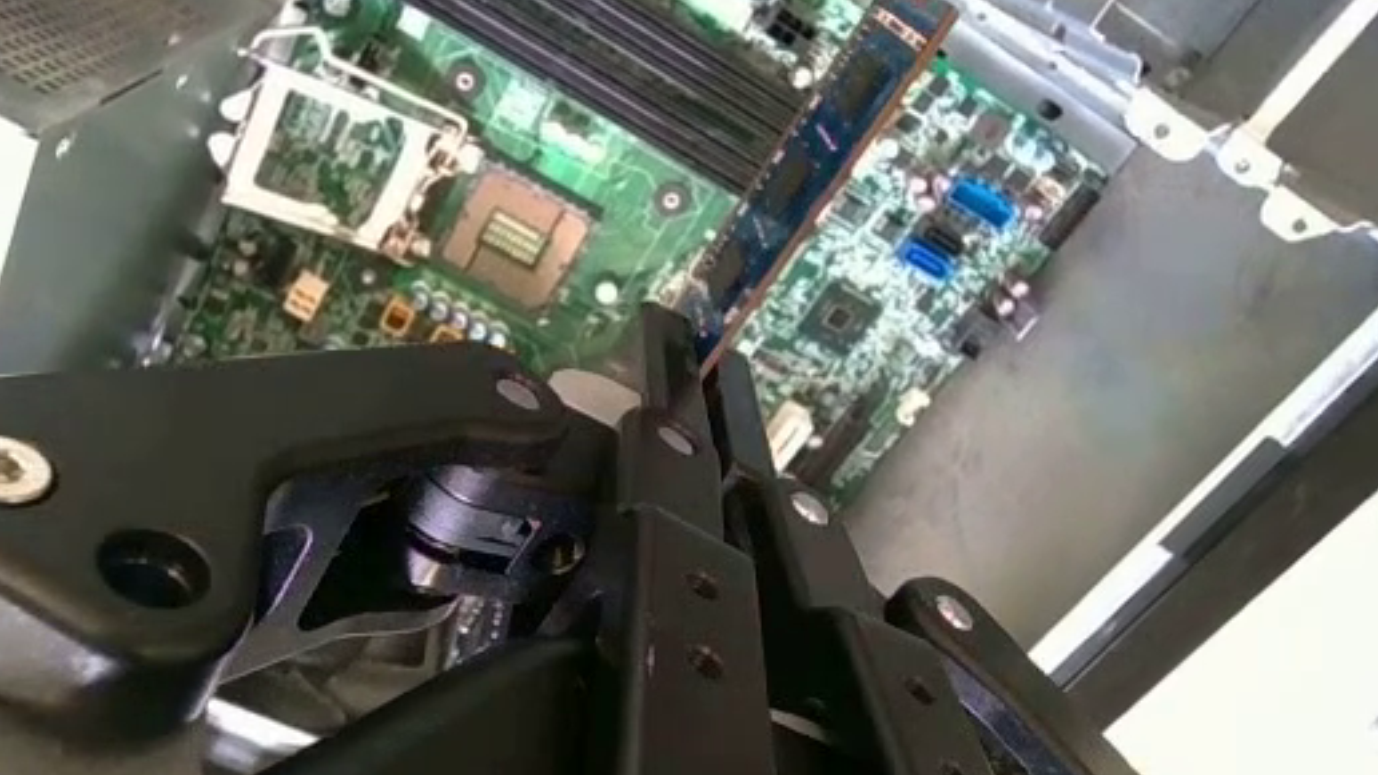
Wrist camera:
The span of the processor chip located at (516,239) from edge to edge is 4 centimeters.
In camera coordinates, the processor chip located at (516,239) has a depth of 35 centimeters.
